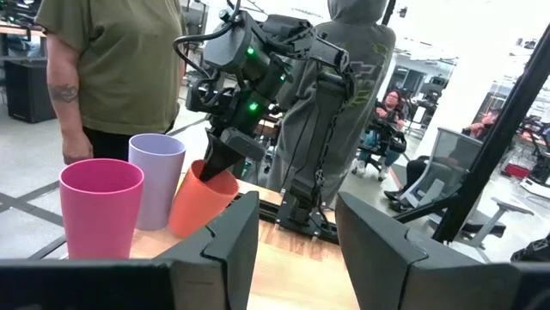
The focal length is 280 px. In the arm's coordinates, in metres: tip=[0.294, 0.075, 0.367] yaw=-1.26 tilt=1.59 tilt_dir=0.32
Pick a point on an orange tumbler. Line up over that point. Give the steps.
Orange tumbler: at (199, 200)
Going straight down, the gripper lands: below the picture
Gap right in the picture ≈ -0.084 m
Gap up in the picture ≈ 0.237 m
Picture right, in the arm's axes = (cos(yaw), sin(yaw)) = (cos(-1.26), sin(-1.26)) = (0.306, -0.952)
Picture up, in the arm's axes = (-sin(yaw), cos(yaw)) = (0.952, 0.306)
Move = gap right × picture right + gap up × picture up = -0.084 × (0.306, -0.952) + 0.237 × (0.952, 0.306) = (0.200, 0.152) m
New position = tip + move = (0.294, 0.075) + (0.200, 0.152) = (0.494, 0.227) m
Length of the move = √(0.200² + 0.152²) = 0.251 m
Lined up before the move (within 0.02 m)? 0.251 ≥ 0.02, so no
